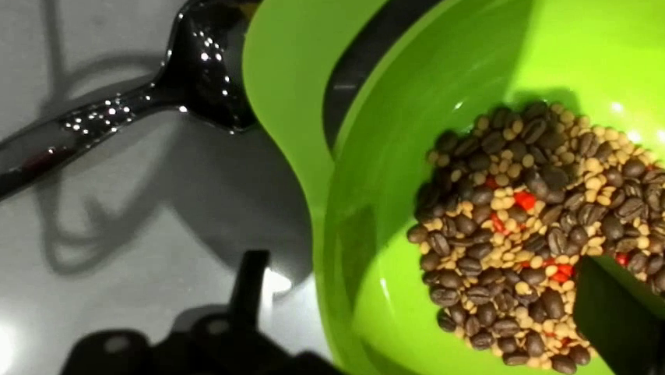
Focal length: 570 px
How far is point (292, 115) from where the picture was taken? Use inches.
Maybe 6.8 inches.
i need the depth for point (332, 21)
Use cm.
About 16.9 centimeters.
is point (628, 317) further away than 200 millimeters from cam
No
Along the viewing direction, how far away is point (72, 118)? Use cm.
Close to 24.4 centimeters.
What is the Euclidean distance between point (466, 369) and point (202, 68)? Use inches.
Close to 6.7 inches.
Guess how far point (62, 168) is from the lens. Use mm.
262 millimeters, roughly.
